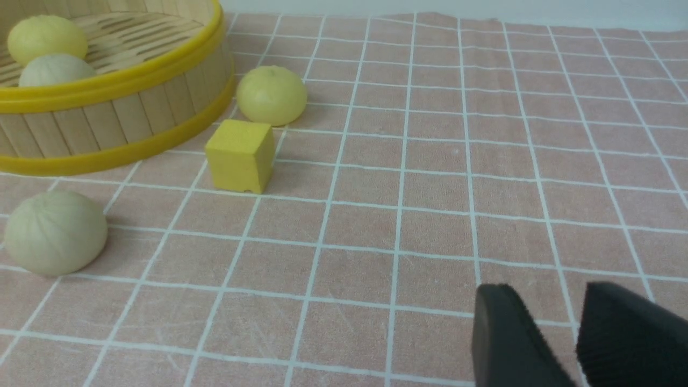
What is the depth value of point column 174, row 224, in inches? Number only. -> 12.4
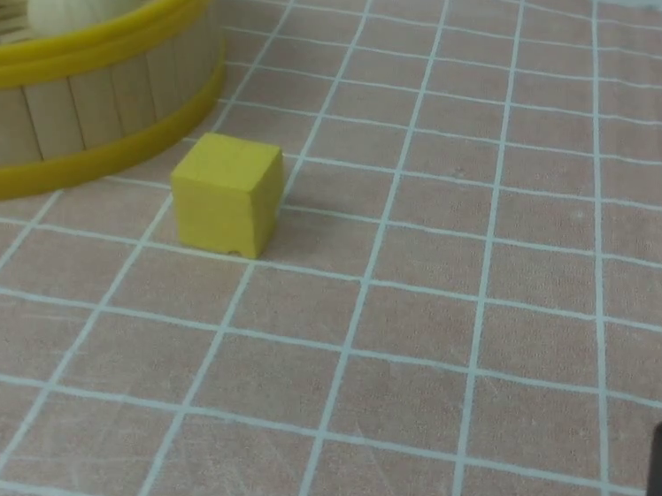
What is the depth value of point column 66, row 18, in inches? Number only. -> 15.1
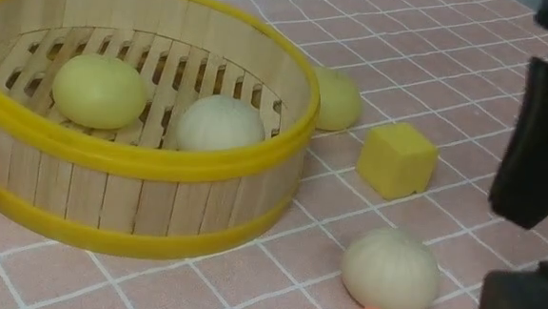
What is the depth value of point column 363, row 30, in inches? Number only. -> 31.5
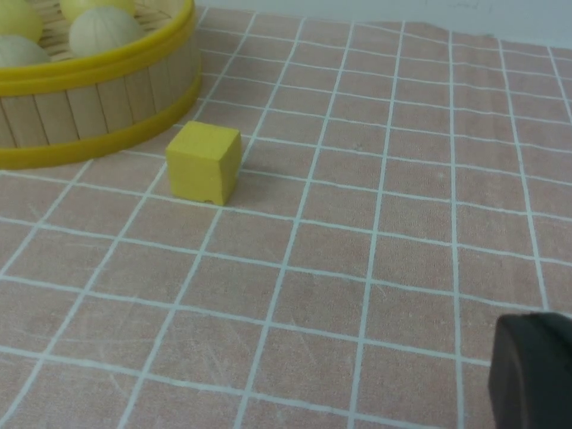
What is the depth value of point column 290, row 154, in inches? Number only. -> 15.1
